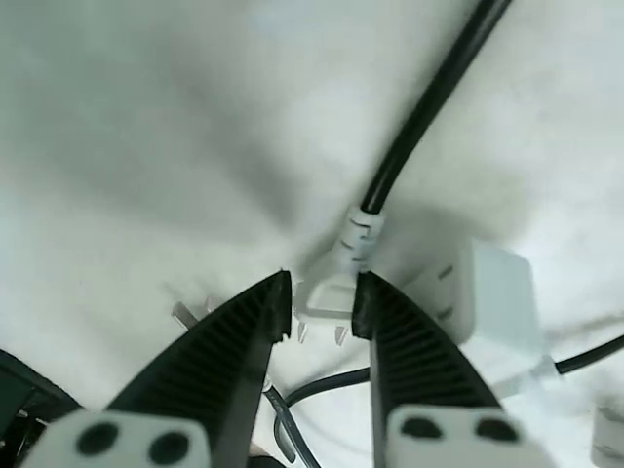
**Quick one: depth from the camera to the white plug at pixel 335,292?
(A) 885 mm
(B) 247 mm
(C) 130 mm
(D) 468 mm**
(C)

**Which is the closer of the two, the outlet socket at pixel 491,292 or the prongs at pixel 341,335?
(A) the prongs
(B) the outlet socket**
(B)

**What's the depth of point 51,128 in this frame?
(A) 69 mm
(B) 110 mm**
(B)

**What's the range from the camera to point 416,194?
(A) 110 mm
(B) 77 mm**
(A)

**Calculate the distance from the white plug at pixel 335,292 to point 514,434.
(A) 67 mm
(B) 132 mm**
(A)

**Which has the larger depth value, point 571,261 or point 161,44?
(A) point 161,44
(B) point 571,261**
(B)

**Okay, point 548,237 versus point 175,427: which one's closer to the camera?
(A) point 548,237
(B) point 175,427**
(B)

